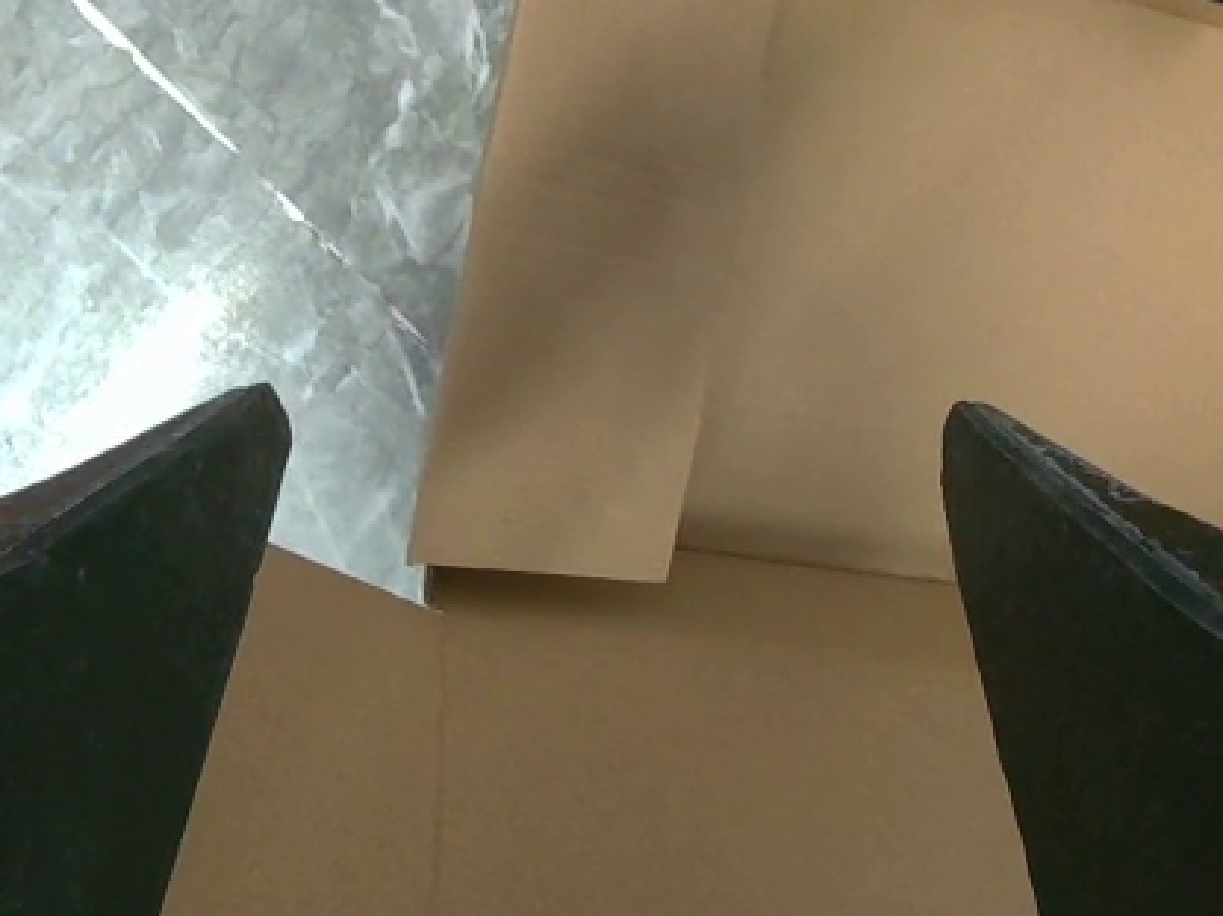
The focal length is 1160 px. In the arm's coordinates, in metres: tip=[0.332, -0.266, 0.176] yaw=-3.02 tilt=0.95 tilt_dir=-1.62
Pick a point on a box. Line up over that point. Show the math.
Box: at (829, 175)
Going straight down, the gripper lands at: (522, 390)
Offset right in the picture ≈ 0.091 m
Offset up in the picture ≈ 0.057 m
Picture right, in the arm's axes = (cos(yaw), sin(yaw)) = (cos(-3.02), sin(-3.02)) = (-0.993, -0.121)
Picture up, in the arm's axes = (-sin(yaw), cos(yaw)) = (0.121, -0.993)
Move = offset right × picture right + offset up × picture up = 0.091 × (-0.993, -0.121) + 0.057 × (0.121, -0.993) = (-0.083, -0.068) m
Goal = tip + move = (0.332, -0.266) + (-0.083, -0.068) = (0.249, -0.334) m
Length of the move = √((-0.083)² + (-0.068)²) = 0.107 m
Lined up to begin with (within 0.02 m)? 0.107 ≥ 0.02, so no
